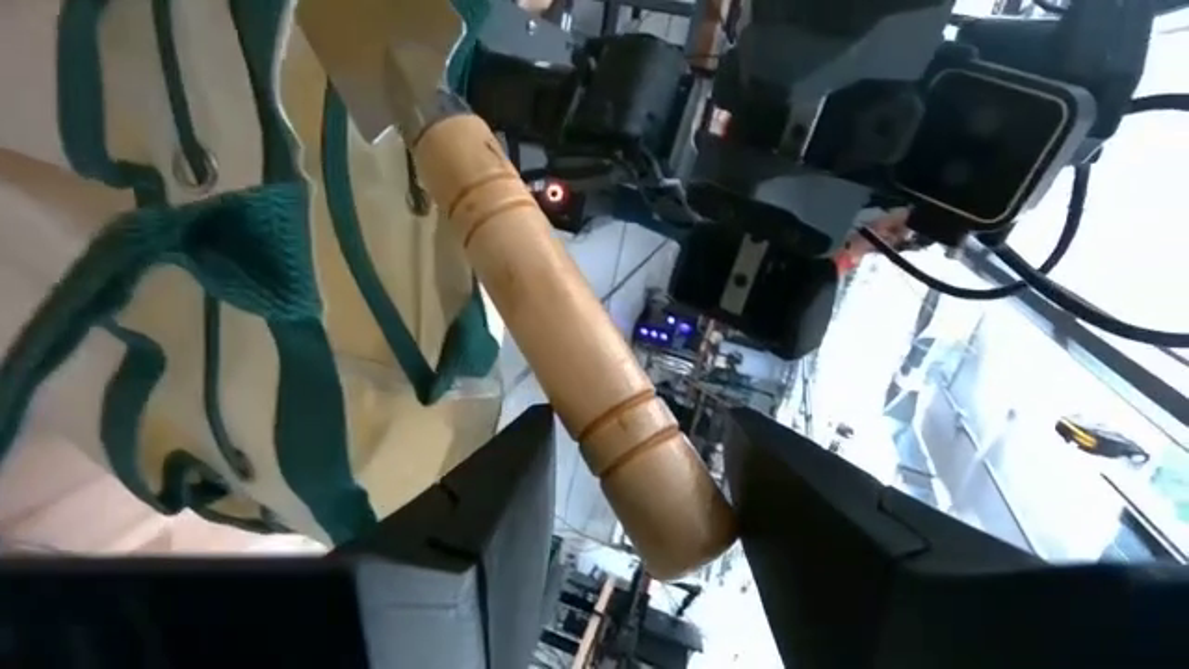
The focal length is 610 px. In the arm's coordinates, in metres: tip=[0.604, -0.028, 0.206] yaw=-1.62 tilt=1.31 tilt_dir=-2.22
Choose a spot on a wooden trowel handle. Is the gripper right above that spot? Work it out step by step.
Wooden trowel handle: pixel (556, 372)
Spot straight below the gripper: (56, 259)
Offset right in the image ≈ -0.001 m
Offset up in the image ≈ 0.013 m (as if seen from straight overhead; perspective puts the point's pixel below the landing spot)
Image right, in the arm's axes = (cos(yaw), sin(yaw)) = (cos(-1.62), sin(-1.62)) = (-0.049, -0.999)
Image up, in the arm's axes = (-sin(yaw), cos(yaw)) = (0.999, -0.049)
Move = offset right × image right + offset up × image up = -0.001 × (-0.049, -0.999) + 0.013 × (0.999, -0.049) = (0.013, 0.000) m
New position = tip + move = (0.604, -0.028) + (0.013, 0.000) = (0.617, -0.028) m
Distance to move = √(0.013² + 0.000²) = 0.013 m
Lined up (within 0.02 m)? 0.013 < 0.02, so yes
